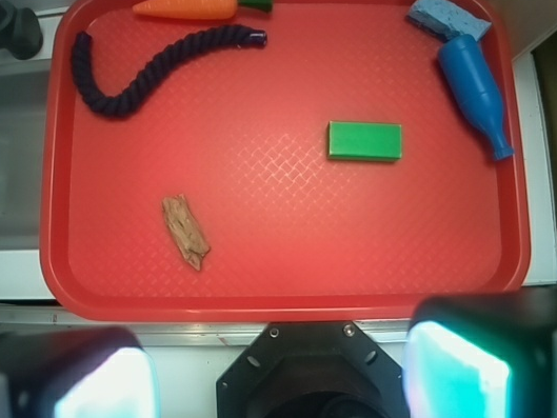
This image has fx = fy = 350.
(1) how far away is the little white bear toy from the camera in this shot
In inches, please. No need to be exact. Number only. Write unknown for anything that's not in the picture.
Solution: unknown
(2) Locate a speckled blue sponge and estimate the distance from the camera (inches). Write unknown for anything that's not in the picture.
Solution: 446,15, 12 inches
